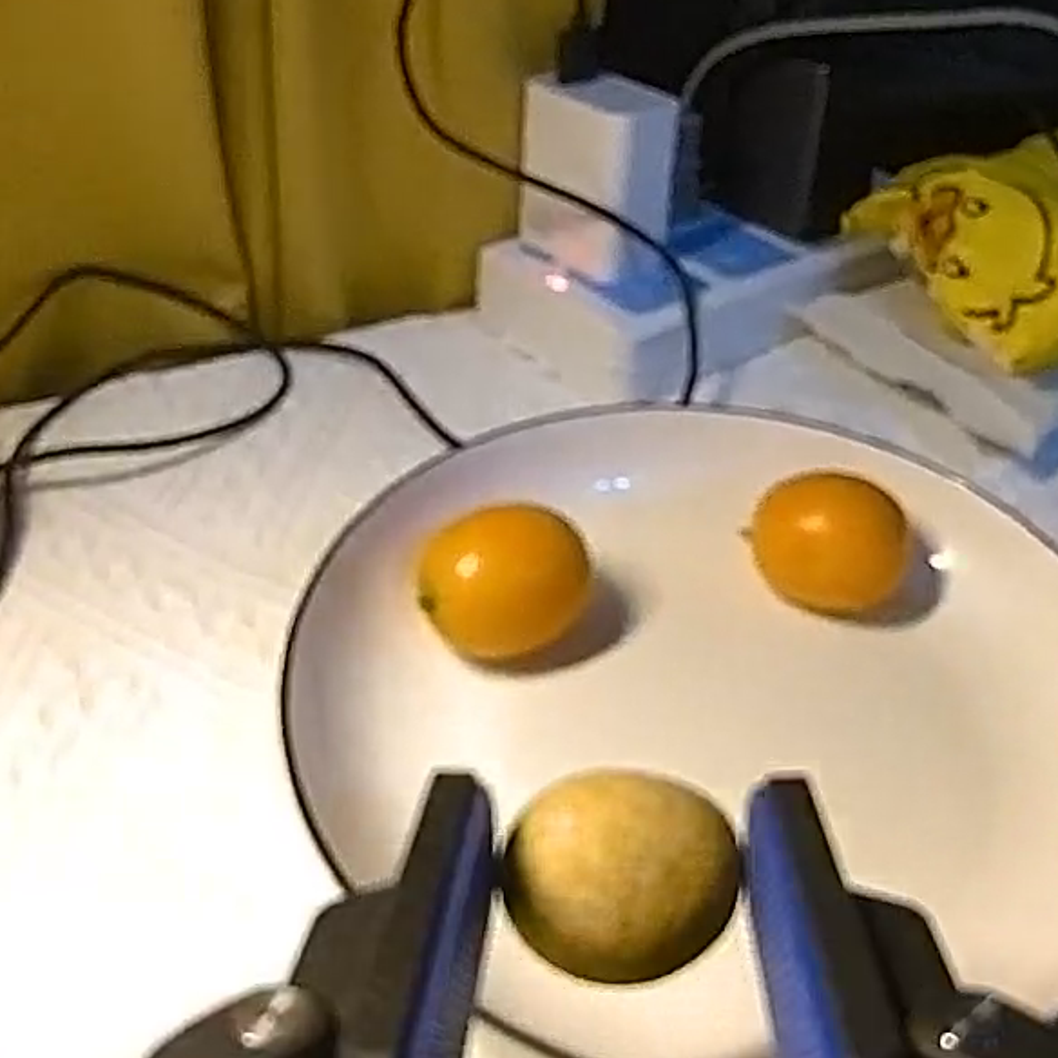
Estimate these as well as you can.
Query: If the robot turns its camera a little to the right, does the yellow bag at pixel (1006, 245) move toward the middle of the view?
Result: Yes.
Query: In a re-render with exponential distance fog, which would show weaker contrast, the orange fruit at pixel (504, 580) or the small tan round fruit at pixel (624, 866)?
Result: The orange fruit.
